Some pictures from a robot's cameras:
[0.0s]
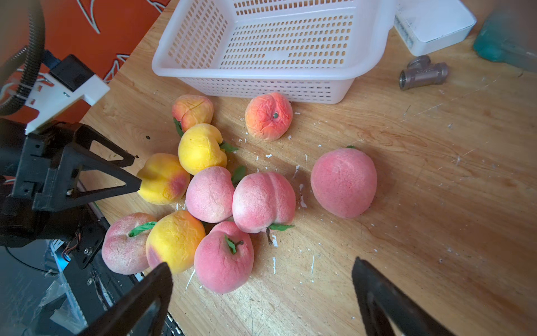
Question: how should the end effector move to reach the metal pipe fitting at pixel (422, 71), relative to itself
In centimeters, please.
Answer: right by 21.2, up by 7.9 and forward by 21.6

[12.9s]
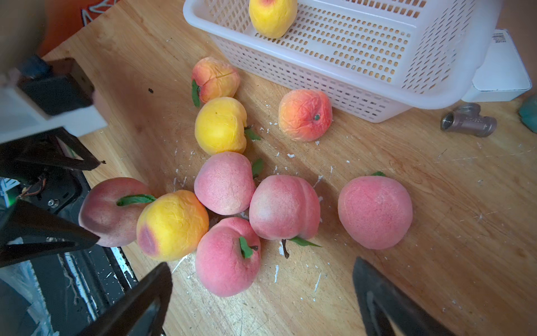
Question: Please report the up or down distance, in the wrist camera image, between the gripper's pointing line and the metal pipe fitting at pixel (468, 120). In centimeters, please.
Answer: up by 2.5

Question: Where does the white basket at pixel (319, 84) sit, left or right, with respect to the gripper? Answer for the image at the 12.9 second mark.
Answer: right

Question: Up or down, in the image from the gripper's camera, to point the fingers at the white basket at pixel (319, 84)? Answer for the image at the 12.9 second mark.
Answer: up

